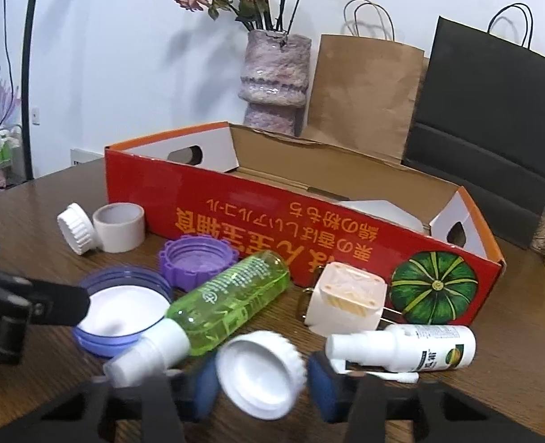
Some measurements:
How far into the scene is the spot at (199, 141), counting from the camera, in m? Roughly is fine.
0.41m.
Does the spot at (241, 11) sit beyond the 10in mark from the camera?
Yes.
